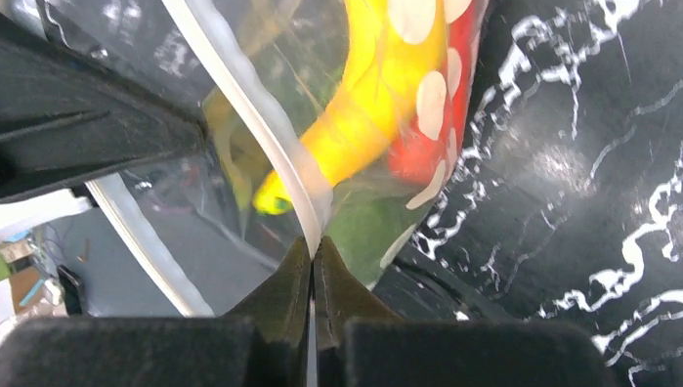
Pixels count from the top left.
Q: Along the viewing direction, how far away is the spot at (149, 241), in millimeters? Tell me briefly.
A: I'd estimate 190 mm.
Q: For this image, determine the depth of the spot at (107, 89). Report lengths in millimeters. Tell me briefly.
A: The depth is 136 mm.
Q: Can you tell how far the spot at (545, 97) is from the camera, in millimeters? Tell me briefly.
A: Maybe 317 mm.
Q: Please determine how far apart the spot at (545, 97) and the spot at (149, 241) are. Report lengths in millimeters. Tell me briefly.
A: I get 285 mm.
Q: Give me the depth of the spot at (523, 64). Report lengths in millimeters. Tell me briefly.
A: Its depth is about 317 mm.
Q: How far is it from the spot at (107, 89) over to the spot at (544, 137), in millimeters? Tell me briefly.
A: roughly 299 mm
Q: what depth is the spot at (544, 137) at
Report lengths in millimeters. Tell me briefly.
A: Close to 326 mm.
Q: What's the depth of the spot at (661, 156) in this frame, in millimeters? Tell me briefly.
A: About 296 mm.
